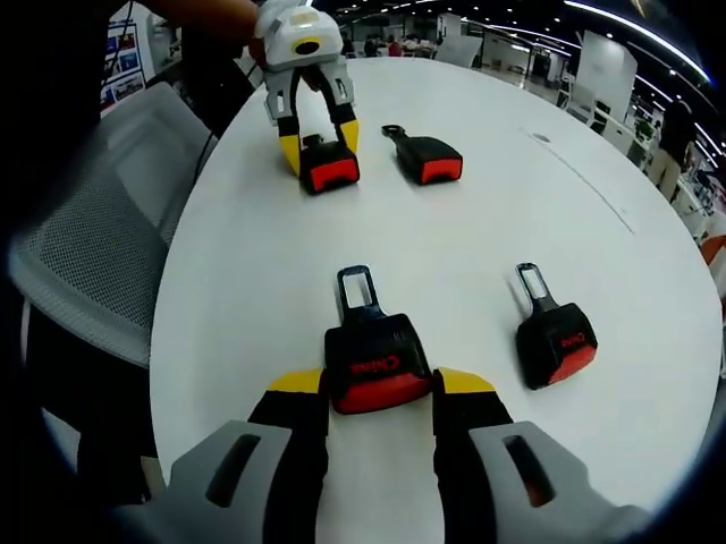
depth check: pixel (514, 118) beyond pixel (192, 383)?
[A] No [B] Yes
B
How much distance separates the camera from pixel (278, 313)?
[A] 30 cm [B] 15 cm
B
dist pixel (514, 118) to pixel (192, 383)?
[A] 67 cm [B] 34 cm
A
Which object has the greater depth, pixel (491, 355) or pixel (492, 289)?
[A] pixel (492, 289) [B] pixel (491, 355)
A
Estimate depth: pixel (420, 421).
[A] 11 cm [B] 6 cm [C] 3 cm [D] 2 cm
A
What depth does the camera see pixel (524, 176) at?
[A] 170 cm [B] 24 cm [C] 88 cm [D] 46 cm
B
